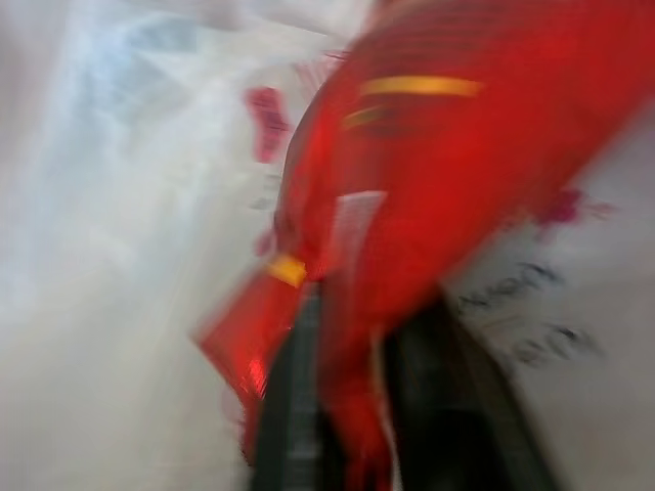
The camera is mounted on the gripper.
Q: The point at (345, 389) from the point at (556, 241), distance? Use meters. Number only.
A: 0.07
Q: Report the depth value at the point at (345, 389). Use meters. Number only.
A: 0.06
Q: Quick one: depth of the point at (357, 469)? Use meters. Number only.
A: 0.06
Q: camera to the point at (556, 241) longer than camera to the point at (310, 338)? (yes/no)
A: yes
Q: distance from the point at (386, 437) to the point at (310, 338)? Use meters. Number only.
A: 0.02
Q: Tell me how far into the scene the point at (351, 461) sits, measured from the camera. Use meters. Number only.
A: 0.06
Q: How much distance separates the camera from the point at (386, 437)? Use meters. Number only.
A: 0.07
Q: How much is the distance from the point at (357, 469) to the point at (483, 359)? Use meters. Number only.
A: 0.03
